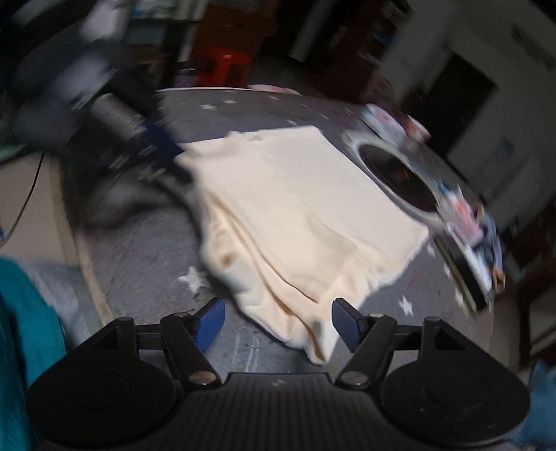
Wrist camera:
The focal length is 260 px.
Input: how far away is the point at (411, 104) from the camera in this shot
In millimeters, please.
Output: 3469
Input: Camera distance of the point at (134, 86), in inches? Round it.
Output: 6
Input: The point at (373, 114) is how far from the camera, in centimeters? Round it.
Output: 66
